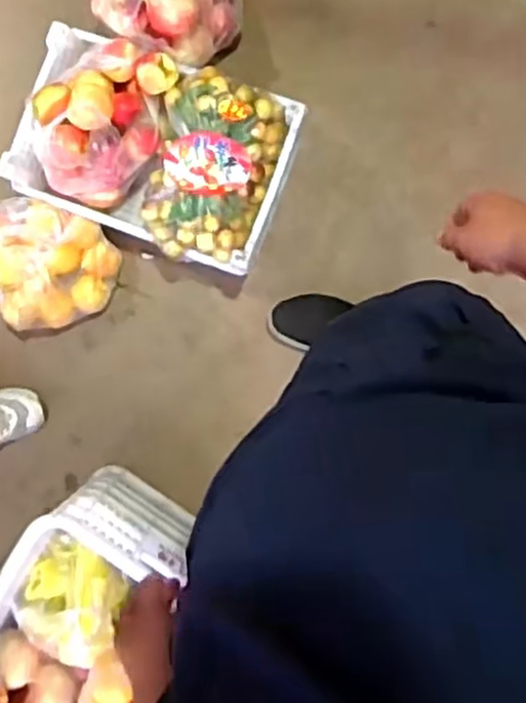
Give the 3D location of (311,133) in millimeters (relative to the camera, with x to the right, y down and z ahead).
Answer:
(91, -411, 1405)

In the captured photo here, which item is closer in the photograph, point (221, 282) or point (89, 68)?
point (89, 68)

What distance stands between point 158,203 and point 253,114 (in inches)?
8.91

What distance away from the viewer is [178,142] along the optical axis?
1273mm

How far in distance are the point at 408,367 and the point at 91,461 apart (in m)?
1.083

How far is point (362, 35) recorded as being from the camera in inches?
54.61

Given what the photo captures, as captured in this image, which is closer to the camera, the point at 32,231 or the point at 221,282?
the point at 32,231

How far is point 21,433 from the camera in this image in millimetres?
1447

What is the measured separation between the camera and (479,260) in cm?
69.0

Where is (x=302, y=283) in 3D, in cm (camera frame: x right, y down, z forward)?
(7.3, -13.1, 144.3)

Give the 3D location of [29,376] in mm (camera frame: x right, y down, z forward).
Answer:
(-460, 47, 1473)

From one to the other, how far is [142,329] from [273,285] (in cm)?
27.1

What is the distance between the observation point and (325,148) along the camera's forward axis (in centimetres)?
140.5

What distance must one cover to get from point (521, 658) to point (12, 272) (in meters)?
1.232

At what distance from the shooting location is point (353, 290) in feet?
4.641

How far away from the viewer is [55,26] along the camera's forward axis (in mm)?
1246

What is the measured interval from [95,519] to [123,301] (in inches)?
18.26

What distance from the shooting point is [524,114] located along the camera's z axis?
1.394 meters

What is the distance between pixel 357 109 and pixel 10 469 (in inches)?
38.16

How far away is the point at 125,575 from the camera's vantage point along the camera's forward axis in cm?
108.8
